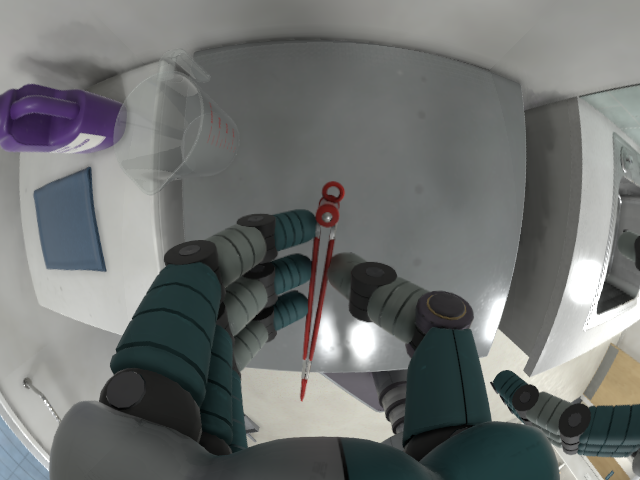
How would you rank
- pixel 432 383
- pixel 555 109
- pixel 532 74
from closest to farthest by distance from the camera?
pixel 432 383 < pixel 532 74 < pixel 555 109

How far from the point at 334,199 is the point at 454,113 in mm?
306

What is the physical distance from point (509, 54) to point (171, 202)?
63.9 cm

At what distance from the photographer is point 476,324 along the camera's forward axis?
1.330 feet

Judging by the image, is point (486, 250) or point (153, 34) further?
point (486, 250)

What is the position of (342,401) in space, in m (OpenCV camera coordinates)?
(0.155, 1.112, 1.483)

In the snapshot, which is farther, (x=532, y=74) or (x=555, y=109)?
(x=555, y=109)

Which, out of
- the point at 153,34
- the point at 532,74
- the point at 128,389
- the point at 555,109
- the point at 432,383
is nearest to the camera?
the point at 128,389

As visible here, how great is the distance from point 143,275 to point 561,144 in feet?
2.863

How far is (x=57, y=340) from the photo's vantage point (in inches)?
20.86

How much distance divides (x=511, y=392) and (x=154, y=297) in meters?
0.263

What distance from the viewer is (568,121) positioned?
28.9cm

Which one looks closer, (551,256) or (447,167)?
(447,167)

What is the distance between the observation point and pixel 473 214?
1.181 feet

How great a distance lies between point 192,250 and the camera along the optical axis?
0.367 ft

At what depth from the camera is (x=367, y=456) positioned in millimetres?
32

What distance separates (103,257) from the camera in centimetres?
37.3

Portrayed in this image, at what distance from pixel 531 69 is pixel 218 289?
527mm

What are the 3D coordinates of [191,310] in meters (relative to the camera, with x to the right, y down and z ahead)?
(-0.044, 0.024, 0.077)

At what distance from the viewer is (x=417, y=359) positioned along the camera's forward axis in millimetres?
102

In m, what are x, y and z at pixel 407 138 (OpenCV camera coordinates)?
(0.129, -0.150, 0.336)

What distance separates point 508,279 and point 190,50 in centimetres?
70.5

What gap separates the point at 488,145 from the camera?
13.17 inches
